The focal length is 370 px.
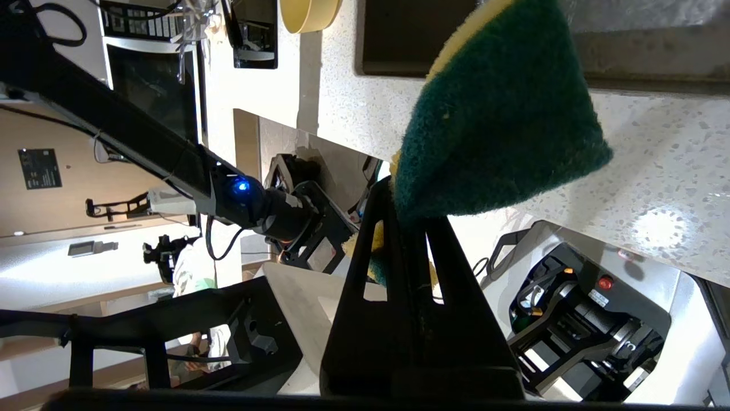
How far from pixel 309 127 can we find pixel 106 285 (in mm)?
3627

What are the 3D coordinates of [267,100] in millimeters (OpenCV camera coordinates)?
(-214, -235, 802)

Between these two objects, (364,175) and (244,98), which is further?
(364,175)

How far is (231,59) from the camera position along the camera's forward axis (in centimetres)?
100.9

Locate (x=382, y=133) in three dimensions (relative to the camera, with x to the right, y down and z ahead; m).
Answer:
(0.022, -0.093, 0.459)

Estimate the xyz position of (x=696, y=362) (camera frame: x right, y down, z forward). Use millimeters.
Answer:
(666, 311, 725)

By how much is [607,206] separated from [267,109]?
2.357 ft

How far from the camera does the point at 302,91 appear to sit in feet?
2.15

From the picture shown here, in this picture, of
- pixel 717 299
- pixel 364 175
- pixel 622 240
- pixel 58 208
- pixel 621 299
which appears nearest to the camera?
pixel 622 240

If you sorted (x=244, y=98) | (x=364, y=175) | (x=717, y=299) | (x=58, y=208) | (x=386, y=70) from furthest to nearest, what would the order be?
(x=58, y=208) → (x=364, y=175) → (x=244, y=98) → (x=717, y=299) → (x=386, y=70)

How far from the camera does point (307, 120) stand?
64.6 cm

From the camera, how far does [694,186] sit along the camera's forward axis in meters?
0.21

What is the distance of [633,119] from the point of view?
0.747 feet

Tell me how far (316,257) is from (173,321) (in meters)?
0.37

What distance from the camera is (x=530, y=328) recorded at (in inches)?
36.07

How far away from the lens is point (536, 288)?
3.319 feet

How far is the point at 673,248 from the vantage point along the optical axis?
218 mm

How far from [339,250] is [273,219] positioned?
0.13 meters

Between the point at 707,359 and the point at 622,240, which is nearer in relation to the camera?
the point at 622,240

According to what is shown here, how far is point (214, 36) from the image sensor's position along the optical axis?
1.04m

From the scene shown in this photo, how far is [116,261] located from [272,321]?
3.74m

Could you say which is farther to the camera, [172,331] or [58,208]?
[58,208]

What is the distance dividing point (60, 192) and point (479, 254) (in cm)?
331.0
